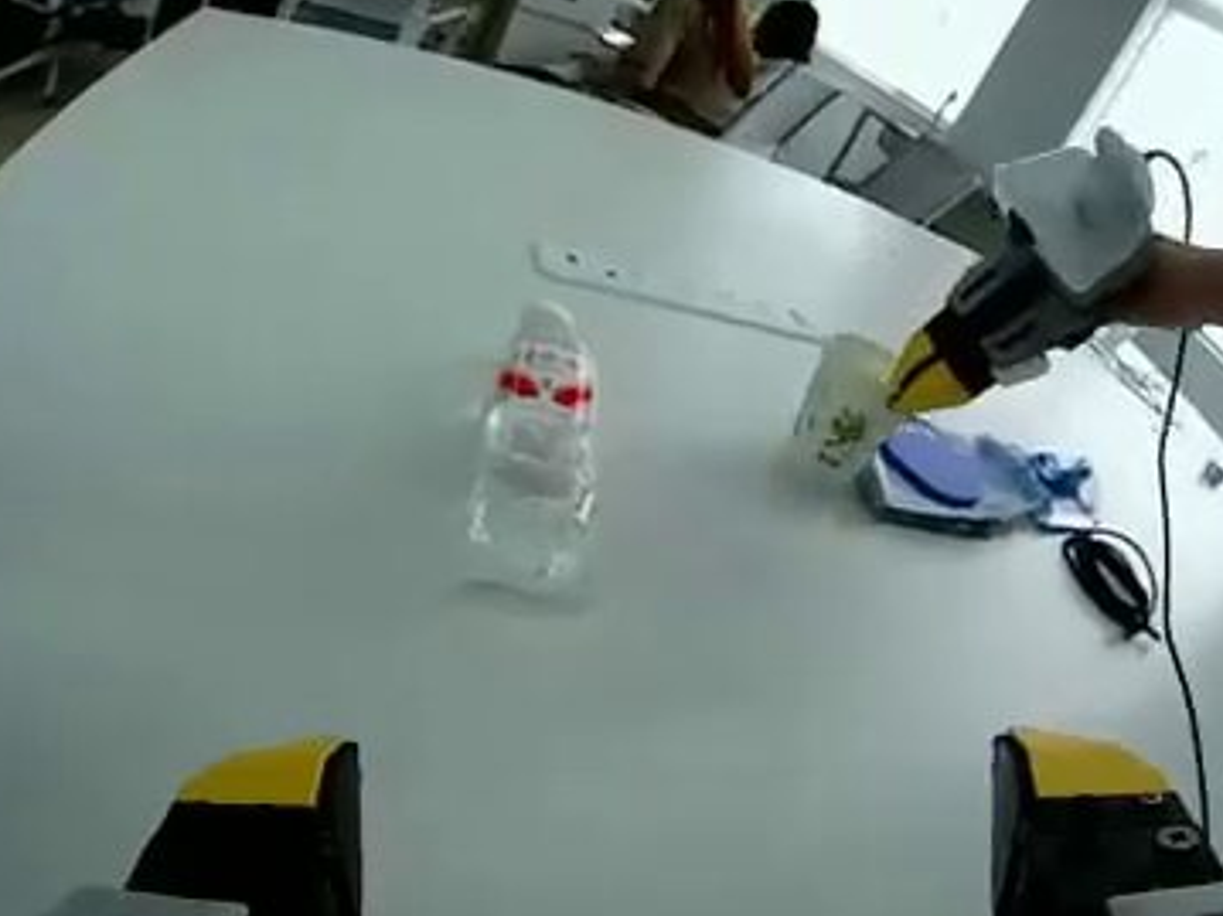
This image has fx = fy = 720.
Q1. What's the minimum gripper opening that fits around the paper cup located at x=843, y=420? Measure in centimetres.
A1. about 5.8 cm

